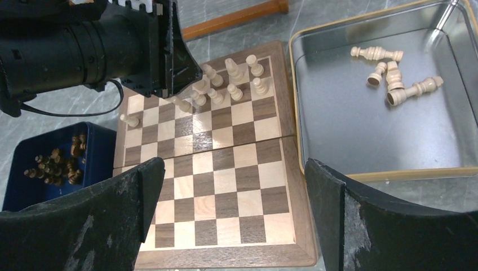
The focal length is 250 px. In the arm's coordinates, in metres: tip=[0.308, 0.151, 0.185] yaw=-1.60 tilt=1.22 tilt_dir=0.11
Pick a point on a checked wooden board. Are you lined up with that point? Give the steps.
Checked wooden board: pixel (231, 221)
Going straight down, the gripper lands at: (284, 190)
Offset right in the picture ≈ -0.067 m
Offset up in the picture ≈ -0.035 m
Picture right, in the arm's axes = (cos(yaw), sin(yaw)) = (cos(-1.60), sin(-1.60)) = (-0.029, -1.000)
Picture up, in the arm's axes = (-sin(yaw), cos(yaw)) = (1.000, -0.029)
Move = offset right · picture right + offset up · picture up = -0.067 · (-0.029, -1.000) + (-0.035) · (1.000, -0.029) = (-0.033, 0.068) m
New position = tip + move = (0.308, 0.151) + (-0.033, 0.068) = (0.275, 0.219) m
Distance to move = √((-0.033)² + 0.068²) = 0.076 m
Lined up (within 0.02 m)? 0.076 ≥ 0.02, so no
